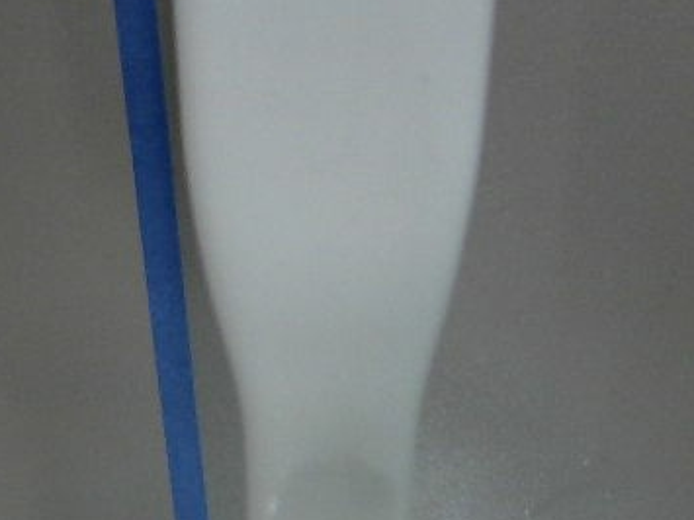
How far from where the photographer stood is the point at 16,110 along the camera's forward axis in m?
0.218

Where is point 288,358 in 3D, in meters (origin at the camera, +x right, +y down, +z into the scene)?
(-0.010, 0.017, 0.158)

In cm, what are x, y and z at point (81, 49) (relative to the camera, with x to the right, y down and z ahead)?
(-6.4, -5.1, 21.4)

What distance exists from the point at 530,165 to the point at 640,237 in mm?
37

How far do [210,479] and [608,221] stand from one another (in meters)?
0.133

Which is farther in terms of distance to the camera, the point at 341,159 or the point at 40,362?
the point at 40,362

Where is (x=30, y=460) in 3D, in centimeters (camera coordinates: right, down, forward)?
(-9.3, 5.9, 25.6)

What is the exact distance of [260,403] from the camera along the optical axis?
159 mm

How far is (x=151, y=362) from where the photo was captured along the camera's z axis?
247 mm

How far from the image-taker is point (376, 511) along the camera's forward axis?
156 millimetres

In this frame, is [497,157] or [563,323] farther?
[563,323]

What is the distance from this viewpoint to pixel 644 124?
23.6cm

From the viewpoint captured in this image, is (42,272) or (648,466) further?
(648,466)

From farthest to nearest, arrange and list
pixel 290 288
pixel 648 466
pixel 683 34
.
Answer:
pixel 648 466 > pixel 683 34 > pixel 290 288

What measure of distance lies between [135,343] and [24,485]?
60 mm

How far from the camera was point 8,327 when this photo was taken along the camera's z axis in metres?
0.239

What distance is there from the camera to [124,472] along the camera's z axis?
0.260m

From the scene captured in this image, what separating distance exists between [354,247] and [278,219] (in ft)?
0.046

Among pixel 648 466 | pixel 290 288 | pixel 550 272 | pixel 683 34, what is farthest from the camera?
pixel 648 466

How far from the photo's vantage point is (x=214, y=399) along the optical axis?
0.833ft

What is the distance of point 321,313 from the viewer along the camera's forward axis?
0.518 feet

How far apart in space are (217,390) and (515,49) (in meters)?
0.120

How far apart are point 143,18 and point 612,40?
11.3cm
